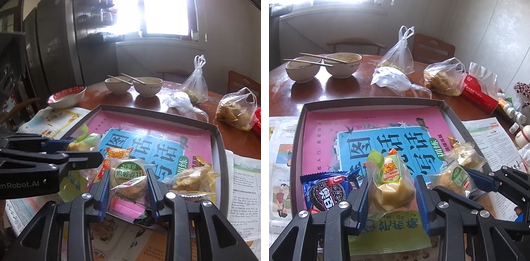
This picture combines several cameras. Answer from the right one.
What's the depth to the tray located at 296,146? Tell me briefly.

The range from the camera to the tray located at 296,146 is 0.153 metres.

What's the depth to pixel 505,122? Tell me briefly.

The range from the camera to pixel 505,122 is 0.480 metres.

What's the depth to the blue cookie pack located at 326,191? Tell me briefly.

The range from the camera to the blue cookie pack located at 326,191 is 0.109 metres.

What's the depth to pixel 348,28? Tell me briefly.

The range from the camera to pixel 348,28 is 0.865 metres.

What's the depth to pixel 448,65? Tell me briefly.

The range from the camera to pixel 448,65 is 0.424 metres.

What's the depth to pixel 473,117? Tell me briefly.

The range from the camera to pixel 473,117 is 0.402 metres.

